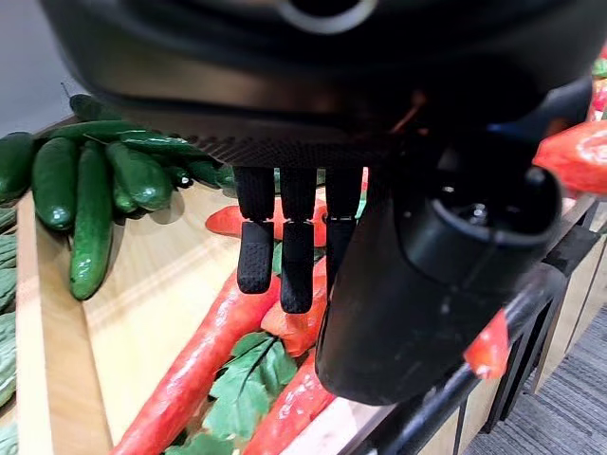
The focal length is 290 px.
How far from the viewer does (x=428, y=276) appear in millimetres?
55

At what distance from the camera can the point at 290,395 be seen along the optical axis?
146 millimetres

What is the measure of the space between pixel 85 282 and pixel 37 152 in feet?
0.713

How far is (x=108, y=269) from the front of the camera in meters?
0.284

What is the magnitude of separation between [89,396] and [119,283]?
11.0 centimetres

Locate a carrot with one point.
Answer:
(195, 369)

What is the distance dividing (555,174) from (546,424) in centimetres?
82.4

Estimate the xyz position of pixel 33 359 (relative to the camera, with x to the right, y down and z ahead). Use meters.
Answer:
(-0.173, 0.073, 0.173)

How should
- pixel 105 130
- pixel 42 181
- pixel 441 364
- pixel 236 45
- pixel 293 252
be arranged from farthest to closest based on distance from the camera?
pixel 105 130
pixel 42 181
pixel 293 252
pixel 441 364
pixel 236 45

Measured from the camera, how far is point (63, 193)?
0.299 metres

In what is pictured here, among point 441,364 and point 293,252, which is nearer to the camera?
point 441,364

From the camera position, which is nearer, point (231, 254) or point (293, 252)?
point (293, 252)

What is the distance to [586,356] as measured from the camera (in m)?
0.684

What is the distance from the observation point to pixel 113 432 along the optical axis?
0.177 meters

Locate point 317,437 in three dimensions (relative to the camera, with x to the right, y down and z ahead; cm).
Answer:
(0.0, 8.4, 12.3)

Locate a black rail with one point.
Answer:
(474, 378)

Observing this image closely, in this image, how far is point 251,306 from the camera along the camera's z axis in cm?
18.6

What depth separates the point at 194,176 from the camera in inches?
13.89

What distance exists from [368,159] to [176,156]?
0.331 m
